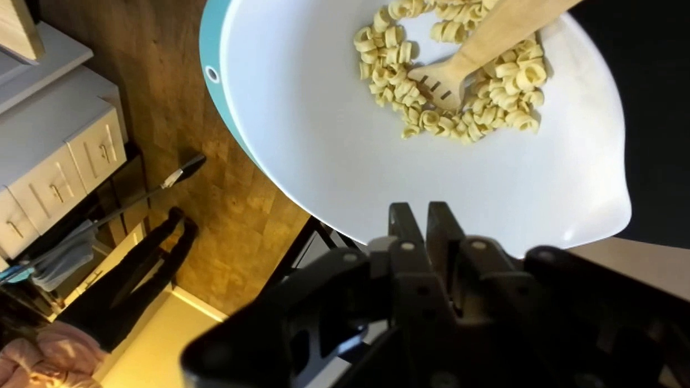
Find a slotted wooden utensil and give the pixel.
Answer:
(493, 38)

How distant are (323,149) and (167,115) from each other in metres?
2.04

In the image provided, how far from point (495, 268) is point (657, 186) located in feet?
1.33

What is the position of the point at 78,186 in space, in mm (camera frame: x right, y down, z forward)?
(-1511, -43, 2335)

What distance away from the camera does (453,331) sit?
0.09m

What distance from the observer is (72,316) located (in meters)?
2.46

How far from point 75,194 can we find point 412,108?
250.9cm

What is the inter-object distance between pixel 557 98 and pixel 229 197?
2.35 meters

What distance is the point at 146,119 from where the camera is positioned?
2325 mm

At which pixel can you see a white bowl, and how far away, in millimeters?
[301,118], 420 millimeters

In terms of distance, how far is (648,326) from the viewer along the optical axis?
96 mm

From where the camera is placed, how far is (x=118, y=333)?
2553mm

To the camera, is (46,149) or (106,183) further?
(106,183)

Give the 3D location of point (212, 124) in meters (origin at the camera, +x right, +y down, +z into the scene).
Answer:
(-0.673, -0.352, 2.083)

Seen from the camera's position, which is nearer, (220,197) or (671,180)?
(671,180)

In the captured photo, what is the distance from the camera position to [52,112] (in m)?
2.06

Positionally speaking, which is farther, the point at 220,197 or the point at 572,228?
the point at 220,197

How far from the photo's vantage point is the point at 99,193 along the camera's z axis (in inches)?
108.00

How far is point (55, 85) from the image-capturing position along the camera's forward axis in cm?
213.9
